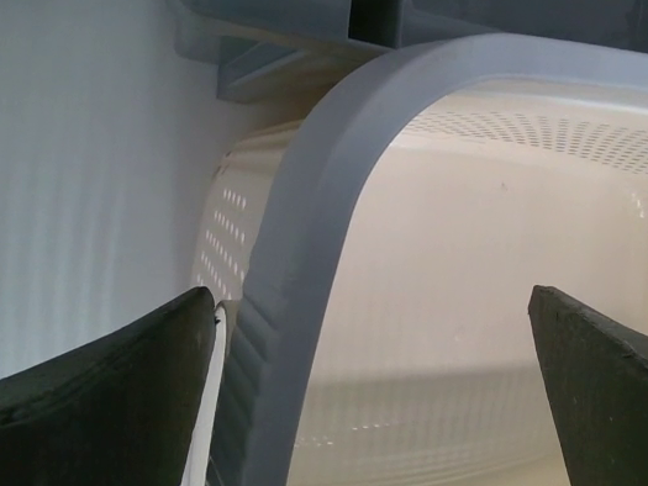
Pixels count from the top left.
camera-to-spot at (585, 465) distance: 107 mm.
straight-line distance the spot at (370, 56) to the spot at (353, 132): 27 mm.
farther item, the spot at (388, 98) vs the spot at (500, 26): The spot at (500, 26).
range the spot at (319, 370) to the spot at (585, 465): 221 mm.
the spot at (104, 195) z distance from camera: 262 mm.
